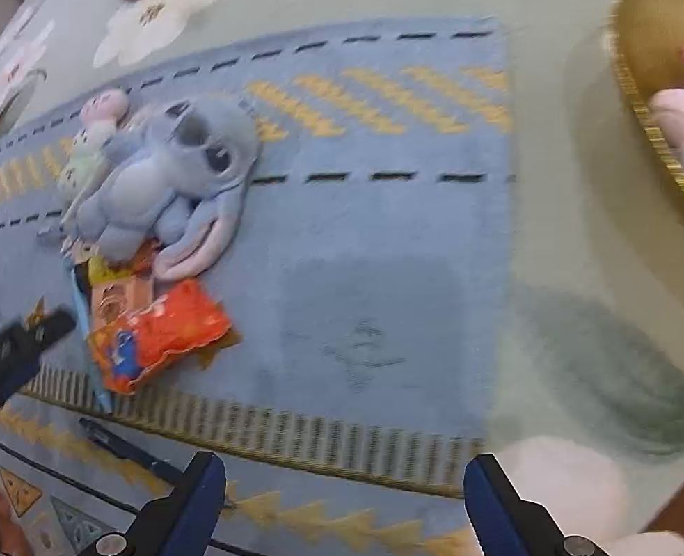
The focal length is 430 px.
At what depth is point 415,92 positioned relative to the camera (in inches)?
9.77

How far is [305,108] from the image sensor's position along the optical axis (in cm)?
26.9

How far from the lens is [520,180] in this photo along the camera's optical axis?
0.213 metres

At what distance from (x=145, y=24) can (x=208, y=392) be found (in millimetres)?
420

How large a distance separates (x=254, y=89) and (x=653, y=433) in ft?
1.067

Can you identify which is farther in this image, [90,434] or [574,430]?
[90,434]

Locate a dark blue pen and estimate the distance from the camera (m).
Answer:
[124, 446], 0.241 m

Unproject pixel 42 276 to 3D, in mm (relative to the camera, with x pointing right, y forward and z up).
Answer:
(-264, 317, 13)

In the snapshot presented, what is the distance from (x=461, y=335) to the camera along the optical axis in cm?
19.9

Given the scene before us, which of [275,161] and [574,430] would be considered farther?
[275,161]

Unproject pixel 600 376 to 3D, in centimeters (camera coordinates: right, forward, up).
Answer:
(12.2, 17.3, -4.1)

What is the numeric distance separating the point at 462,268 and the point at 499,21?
0.190 metres

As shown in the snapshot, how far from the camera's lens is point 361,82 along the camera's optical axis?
26.3cm

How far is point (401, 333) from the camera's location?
20.7 cm

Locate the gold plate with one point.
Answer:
(677,166)

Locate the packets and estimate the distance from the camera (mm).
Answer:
(155,339), 241 mm

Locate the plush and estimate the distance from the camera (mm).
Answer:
[170,172], 249 mm

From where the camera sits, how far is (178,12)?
37.5cm

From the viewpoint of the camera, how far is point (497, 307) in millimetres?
197

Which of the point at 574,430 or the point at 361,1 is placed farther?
the point at 361,1

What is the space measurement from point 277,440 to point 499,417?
0.368ft
